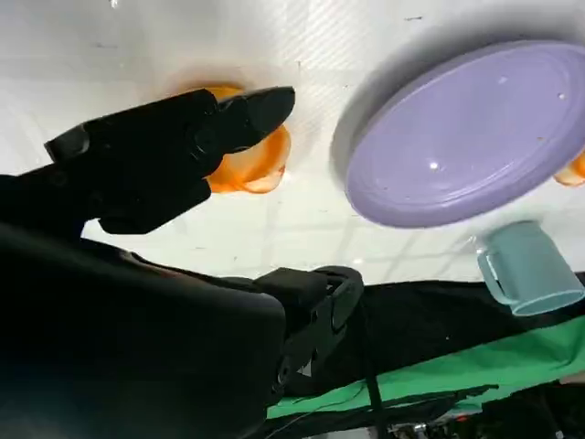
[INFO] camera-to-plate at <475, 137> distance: 28.9 centimetres
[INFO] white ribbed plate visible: no
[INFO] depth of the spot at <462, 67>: 19.8 centimetres
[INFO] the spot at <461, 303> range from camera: 88.3 centimetres
